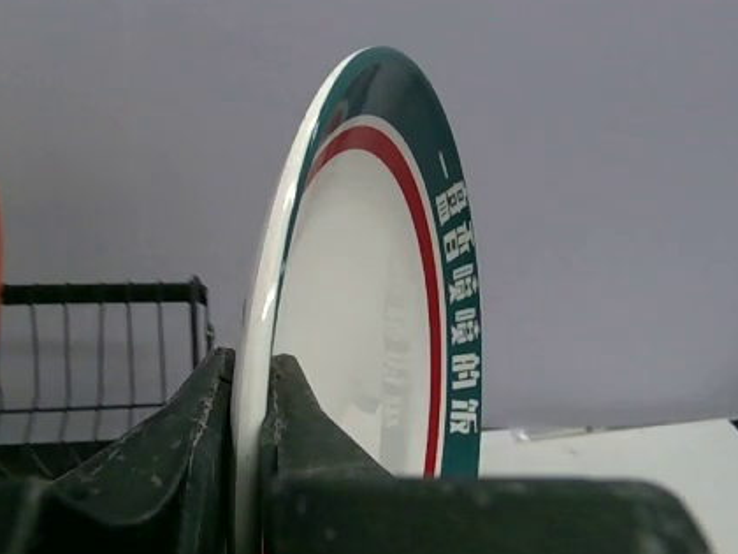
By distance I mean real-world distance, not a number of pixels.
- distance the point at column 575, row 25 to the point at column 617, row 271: 26 cm.
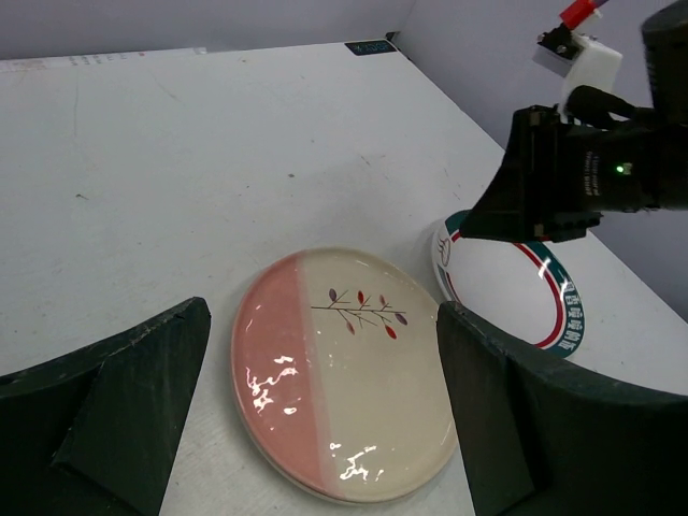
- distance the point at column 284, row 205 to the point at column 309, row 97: 21 cm.
